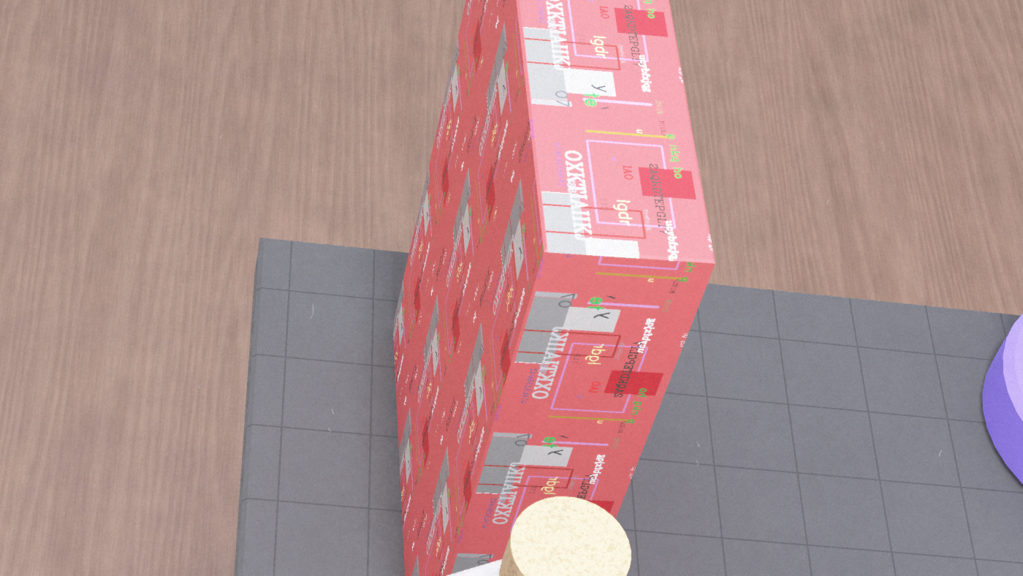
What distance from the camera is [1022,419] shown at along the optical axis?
37.56 inches

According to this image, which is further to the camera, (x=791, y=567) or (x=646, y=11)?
(x=791, y=567)

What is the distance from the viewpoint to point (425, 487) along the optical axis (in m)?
0.839

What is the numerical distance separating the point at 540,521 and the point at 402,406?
394mm

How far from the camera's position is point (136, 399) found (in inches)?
80.74

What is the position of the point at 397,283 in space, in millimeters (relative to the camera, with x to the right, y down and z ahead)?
(-52, -2, 979)

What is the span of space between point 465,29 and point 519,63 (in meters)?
0.118

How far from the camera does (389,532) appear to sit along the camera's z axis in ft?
2.924

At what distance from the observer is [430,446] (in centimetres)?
83.2

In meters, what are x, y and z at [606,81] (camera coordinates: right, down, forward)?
(0.031, -0.067, 0.693)

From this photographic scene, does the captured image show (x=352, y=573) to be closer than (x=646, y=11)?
No

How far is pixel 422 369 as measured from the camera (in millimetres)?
865

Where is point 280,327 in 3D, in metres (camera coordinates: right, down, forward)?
(-0.102, 0.017, 0.951)

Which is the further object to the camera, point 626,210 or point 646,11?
point 646,11

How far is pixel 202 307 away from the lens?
2.138 meters

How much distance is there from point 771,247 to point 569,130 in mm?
1682

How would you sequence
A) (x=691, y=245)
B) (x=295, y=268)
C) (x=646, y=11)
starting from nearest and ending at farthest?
(x=691, y=245) → (x=646, y=11) → (x=295, y=268)

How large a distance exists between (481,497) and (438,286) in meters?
0.125

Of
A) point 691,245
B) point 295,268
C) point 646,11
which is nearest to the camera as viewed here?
point 691,245

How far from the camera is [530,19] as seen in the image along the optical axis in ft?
2.315

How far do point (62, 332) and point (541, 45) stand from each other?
4.797ft

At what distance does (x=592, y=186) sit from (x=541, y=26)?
0.071 meters

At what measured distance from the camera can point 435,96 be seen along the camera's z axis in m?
2.392
